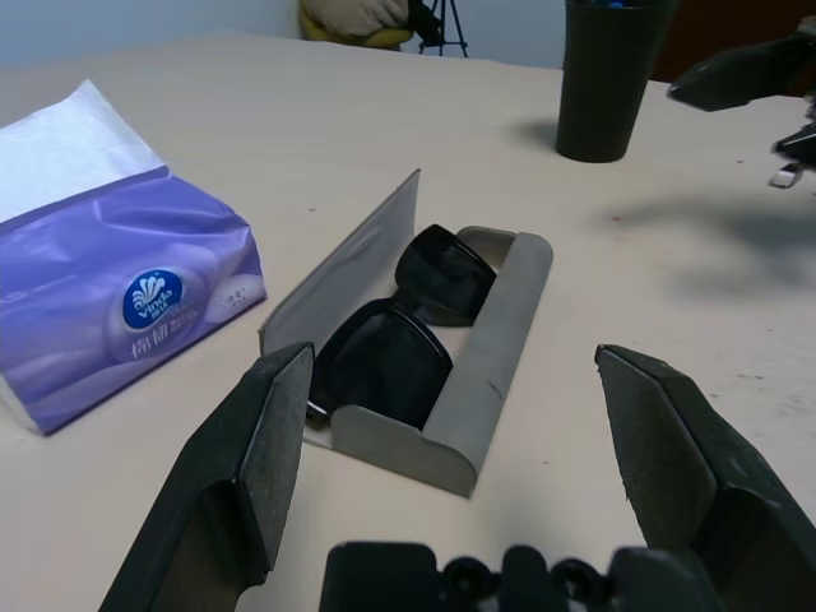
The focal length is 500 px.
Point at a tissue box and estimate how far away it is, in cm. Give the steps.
Pixel: (125, 270)
Edges: (55, 203), (157, 365)
Size in the image = √((157 − 55)² + (365 − 203)²) = 191 px
Real size ≈ 7.9 cm
Distance from the camera = focal length × real size / size in the image = 500 × 7.9 / 191 = 20.7 cm
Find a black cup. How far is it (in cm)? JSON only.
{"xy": [613, 37], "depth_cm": 34.7}
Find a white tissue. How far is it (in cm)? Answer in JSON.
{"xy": [72, 147], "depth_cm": 21.9}
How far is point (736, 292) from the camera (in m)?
0.26
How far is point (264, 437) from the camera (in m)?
0.08
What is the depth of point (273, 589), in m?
0.15
